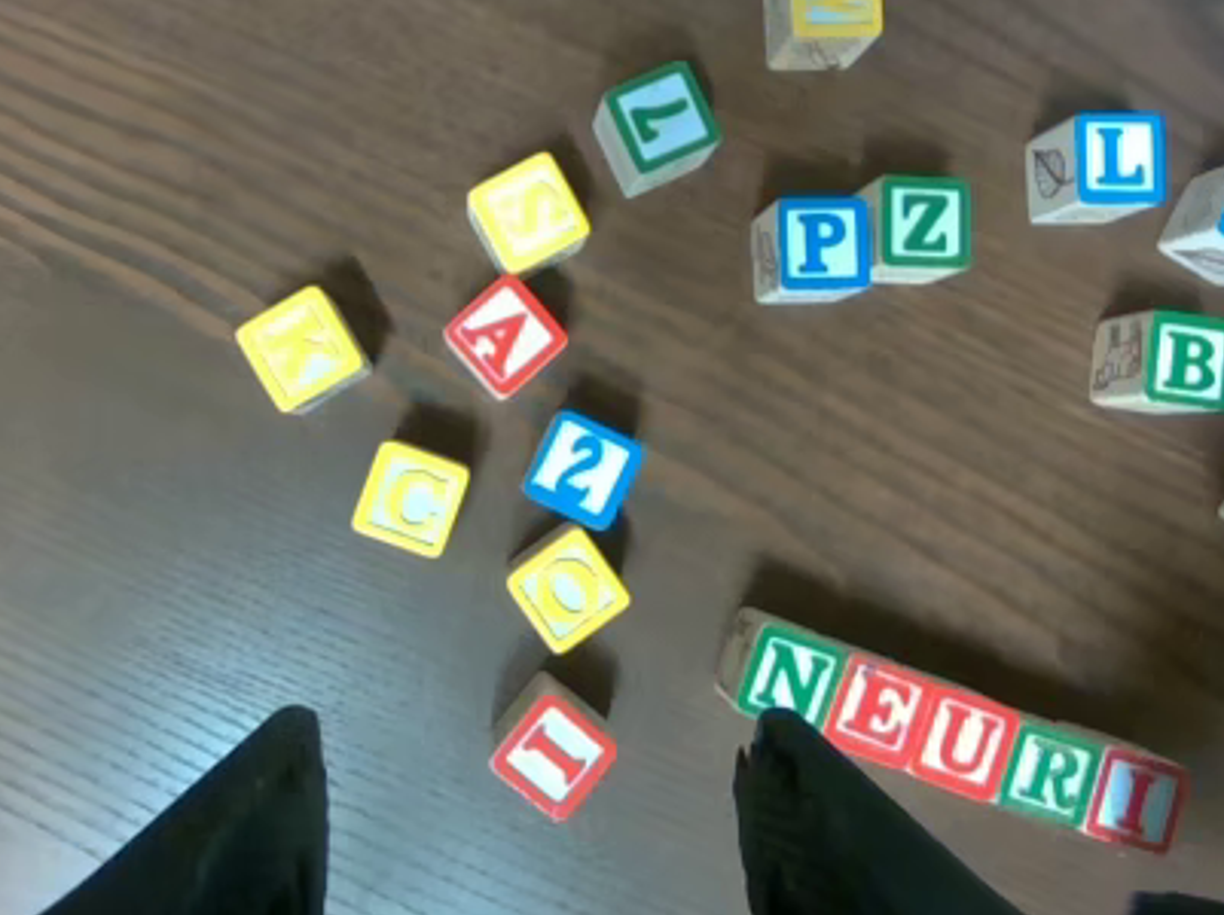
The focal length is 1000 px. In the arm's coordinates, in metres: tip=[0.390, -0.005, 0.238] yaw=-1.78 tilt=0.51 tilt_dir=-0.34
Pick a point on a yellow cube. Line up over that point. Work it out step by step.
Yellow cube: at (413, 492)
Spot straight below the gripper: (470, 552)
Error right in the image ≈ -0.019 m
Error up in the image ≈ 0.022 m
Image right, in the arm's axes = (cos(yaw), sin(yaw)) = (cos(-1.78), sin(-1.78)) = (-0.208, -0.978)
Image up, in the arm's axes = (-sin(yaw), cos(yaw)) = (0.978, -0.208)
Move = error right × image right + error up × image up = -0.019 × (-0.208, -0.978) + 0.022 × (0.978, -0.208) = (0.025, 0.014) m
Target = tip + move = (0.390, -0.005) + (0.025, 0.014) = (0.415, 0.009) m
Distance to move = √(0.025² + 0.014²) = 0.029 m
Lined up to begin with (within 0.02 m)? 0.029 ≥ 0.02, so no
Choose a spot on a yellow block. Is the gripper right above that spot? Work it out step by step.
Yellow block: at (297, 343)
Spot straight below the gripper: (470, 552)
Error right in the image ≈ -0.055 m
Error up in the image ≈ 0.068 m
Image right, in the arm's axes = (cos(yaw), sin(yaw)) = (cos(-1.78), sin(-1.78)) = (-0.208, -0.978)
Image up, in the arm's axes = (-sin(yaw), cos(yaw)) = (0.978, -0.208)
Move = error right × image right + error up × image up = -0.055 × (-0.208, -0.978) + 0.068 × (0.978, -0.208) = (0.078, 0.040) m
Target = tip + move = (0.390, -0.005) + (0.078, 0.040) = (0.468, 0.035) m
Distance to move = √(0.078² + 0.040²) = 0.088 m
Lined up (within 0.02 m)? 0.088 ≥ 0.02, so no
